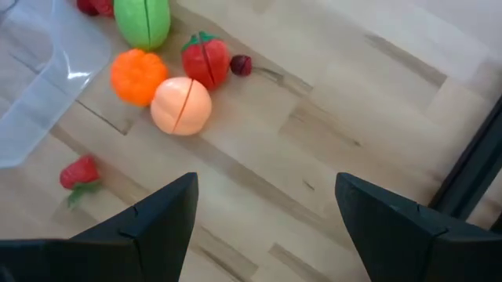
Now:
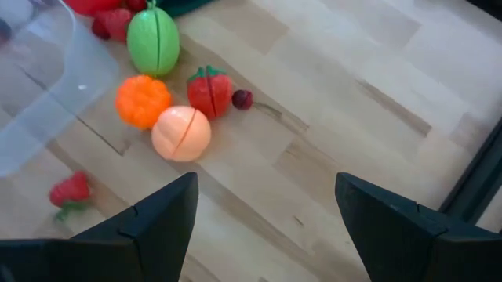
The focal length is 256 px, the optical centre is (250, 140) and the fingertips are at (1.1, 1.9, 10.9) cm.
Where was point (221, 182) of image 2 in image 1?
[227, 153]
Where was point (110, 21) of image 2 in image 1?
out of view
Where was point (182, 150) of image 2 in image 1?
[183, 123]
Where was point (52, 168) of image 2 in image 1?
[59, 153]
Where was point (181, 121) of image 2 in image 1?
[178, 93]
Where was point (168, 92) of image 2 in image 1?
[163, 64]
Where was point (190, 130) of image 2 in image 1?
[189, 102]
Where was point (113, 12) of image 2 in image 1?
out of view
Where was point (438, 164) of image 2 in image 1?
[454, 116]
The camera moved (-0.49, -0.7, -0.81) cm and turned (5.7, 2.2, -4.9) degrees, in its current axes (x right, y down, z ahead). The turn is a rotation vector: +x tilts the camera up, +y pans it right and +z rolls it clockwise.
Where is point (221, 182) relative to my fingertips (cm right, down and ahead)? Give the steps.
In image 1: (227, 153)
Lens distortion: small
Without the rotation = (227, 153) rotated by (-5.7, -2.2, 4.9) degrees = (215, 176)
Shift in x = 215 - 221 = -6 px, too small to triangulate
Depth by eye ≈ 25.5 cm
Right of the camera = (x - centre x) · depth / focal length = (221 - 250) · 25.5 / 256 = -2.9 cm
Down from the camera = (y - centre y) · depth / focal length = (182 - 140) · 25.5 / 256 = 4.2 cm
From the fingertips = (right, down, depth) - fingertips = (-2.9, 4.2, 25.5) - (1.1, 1.9, 10.9) = (-4.0, 2.3, 14.6) cm
If I closed now, would that point be between the fingertips? no
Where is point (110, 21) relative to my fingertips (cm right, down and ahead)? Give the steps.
In image 1: out of view, so can't triangulate
Depth by eye ≈ 25.8 cm
Right of the camera ≈ -14.3 cm
Down from the camera ≈ -12.2 cm
From the fingertips = (right, down, depth) - fingertips = (-14.3, -12.2, 25.8) - (1.1, 1.9, 10.9) = (-15.4, -14.1, 14.9) cm
If I closed now, would that point be between the fingertips? no
